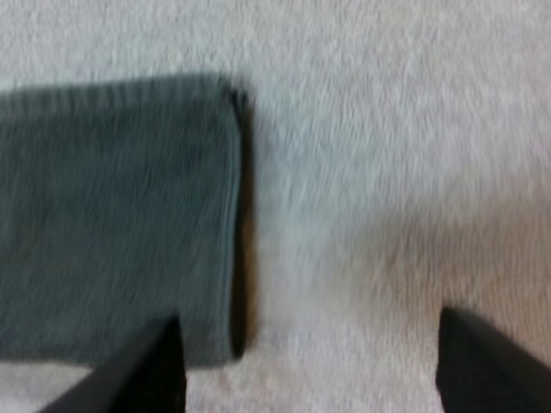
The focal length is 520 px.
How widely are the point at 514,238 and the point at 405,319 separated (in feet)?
0.185

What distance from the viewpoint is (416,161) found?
233mm

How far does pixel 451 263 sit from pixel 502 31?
103mm

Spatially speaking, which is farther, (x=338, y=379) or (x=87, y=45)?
(x=87, y=45)

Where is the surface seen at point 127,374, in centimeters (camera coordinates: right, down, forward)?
(-2.4, 2.5, 8.3)

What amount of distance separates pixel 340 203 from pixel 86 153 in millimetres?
141

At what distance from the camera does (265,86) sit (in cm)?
25.7

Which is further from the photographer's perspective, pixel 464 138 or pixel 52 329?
pixel 52 329

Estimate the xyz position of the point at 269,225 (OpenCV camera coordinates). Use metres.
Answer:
(-0.006, 0.005, 0.250)

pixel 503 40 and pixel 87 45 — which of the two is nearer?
pixel 503 40

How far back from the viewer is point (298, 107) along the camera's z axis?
251 mm

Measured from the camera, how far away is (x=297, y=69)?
253 millimetres

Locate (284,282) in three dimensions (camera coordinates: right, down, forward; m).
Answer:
(0.001, 0.032, 0.246)

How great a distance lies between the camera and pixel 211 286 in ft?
0.842

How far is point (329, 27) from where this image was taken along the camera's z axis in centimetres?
25.0

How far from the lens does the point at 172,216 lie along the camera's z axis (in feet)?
0.869

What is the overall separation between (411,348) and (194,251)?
11.3cm

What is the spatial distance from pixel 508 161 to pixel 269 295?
12.1cm

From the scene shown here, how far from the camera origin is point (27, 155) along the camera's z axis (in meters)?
0.295

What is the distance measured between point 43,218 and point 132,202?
0.056m

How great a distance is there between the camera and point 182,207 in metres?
0.264
